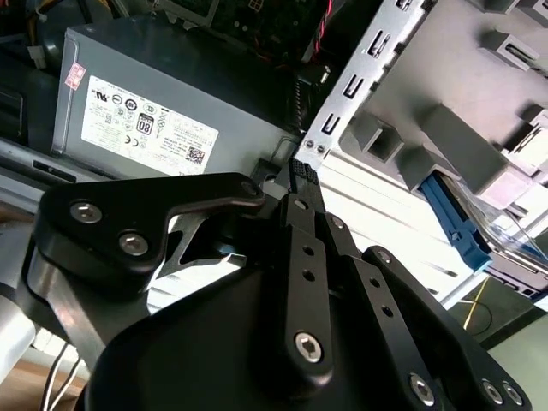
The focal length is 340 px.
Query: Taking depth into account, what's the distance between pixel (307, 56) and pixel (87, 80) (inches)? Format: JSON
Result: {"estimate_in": 4.9}
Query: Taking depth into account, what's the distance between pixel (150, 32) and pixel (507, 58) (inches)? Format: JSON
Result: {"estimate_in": 11.5}
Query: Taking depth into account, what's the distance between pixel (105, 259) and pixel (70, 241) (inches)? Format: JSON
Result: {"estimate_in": 0.3}
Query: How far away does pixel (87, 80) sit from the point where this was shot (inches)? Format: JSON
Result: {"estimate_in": 7.5}
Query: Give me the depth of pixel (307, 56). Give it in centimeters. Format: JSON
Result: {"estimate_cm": 17.5}
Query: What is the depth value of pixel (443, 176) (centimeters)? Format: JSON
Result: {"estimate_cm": 33.4}
